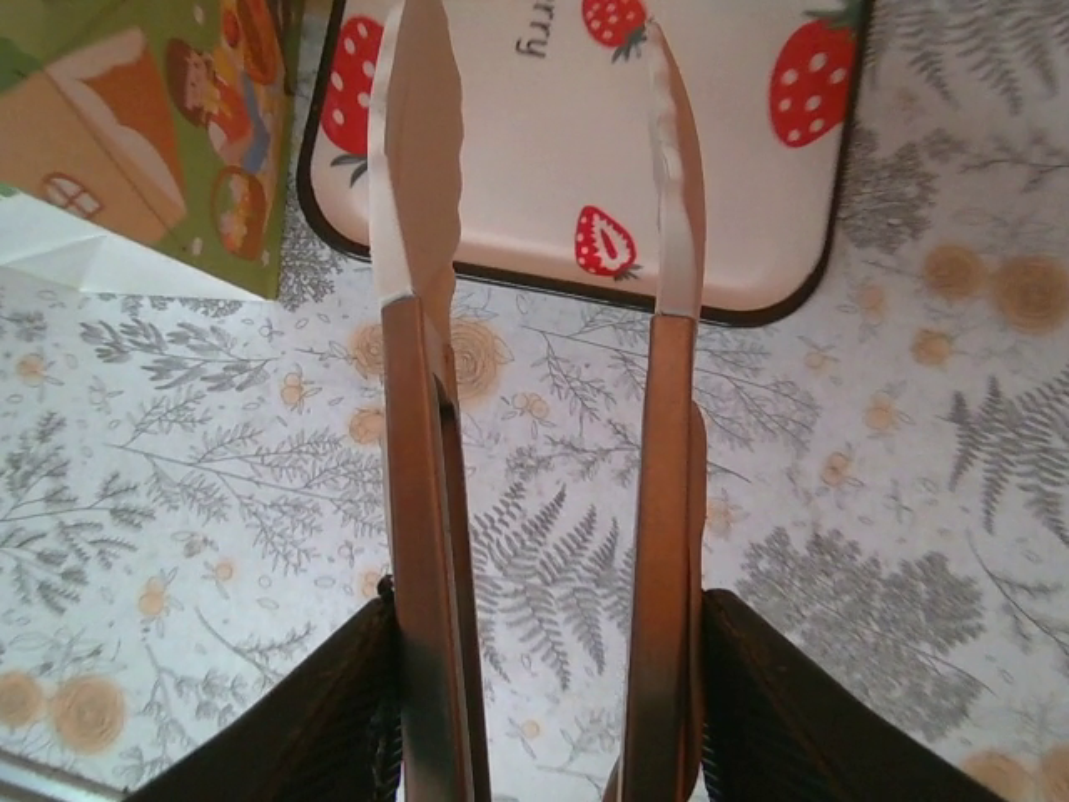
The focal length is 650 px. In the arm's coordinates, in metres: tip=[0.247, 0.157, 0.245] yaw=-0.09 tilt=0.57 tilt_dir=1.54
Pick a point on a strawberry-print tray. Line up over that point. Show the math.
Strawberry-print tray: at (558, 201)
Going straight down, the gripper lands at: (565, 517)
Error right in the image ≈ 0.000 m
Error up in the image ≈ 0.160 m
Image right, in the arm's axes = (cos(yaw), sin(yaw)) = (cos(-0.09), sin(-0.09)) = (0.996, -0.090)
Image up, in the arm's axes = (-sin(yaw), cos(yaw)) = (0.090, 0.996)
Move = error right * image right + error up * image up = 0.000 * (0.996, -0.090) + 0.160 * (0.090, 0.996) = (0.014, 0.159) m
Target = tip + move = (0.247, 0.157) + (0.014, 0.159) = (0.261, 0.316) m
Length of the move = sqrt(0.014^2 + 0.159^2) = 0.160 m
Lined up already (within 0.02 m)? 0.160 >= 0.02, so no
